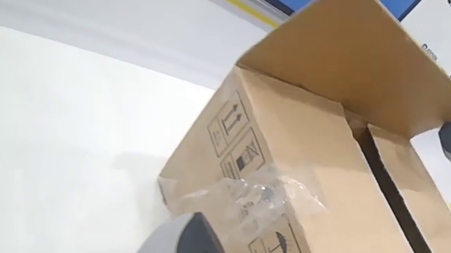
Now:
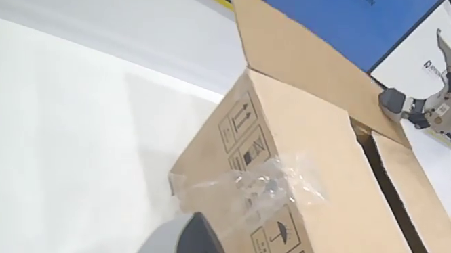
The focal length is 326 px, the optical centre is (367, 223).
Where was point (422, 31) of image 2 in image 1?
[418, 13]
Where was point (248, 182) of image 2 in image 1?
[242, 190]
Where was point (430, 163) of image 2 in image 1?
[427, 149]
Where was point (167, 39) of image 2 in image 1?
[155, 29]
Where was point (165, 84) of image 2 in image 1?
[153, 82]
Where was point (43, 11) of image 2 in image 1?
[26, 4]
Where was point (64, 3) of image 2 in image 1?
out of view
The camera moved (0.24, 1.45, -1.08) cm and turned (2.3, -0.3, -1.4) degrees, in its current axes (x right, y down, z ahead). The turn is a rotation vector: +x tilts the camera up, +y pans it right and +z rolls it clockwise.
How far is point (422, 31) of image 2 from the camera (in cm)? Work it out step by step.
In image 1: (418, 13)
Lens distortion: too large to triangulate
Depth by eye: about 293.6 cm
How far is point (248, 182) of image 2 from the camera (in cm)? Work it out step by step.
In image 1: (242, 190)
Lens distortion: small
Without the rotation = (242, 190) rotated by (-2.3, 0.3, 1.4) degrees = (245, 200)
Disparity in y = 200 - 182 = 18 px
Pixels from centre = 200 - 223 = -23 px
Depth = (focal length * move down - pixels from centre * move ahead) / disparity = (326 * 1.45 - (-23) * (-1.08)) / 18 = (472.7 - 24.84) / 18 = 447.86 / 18 = 24.9 cm
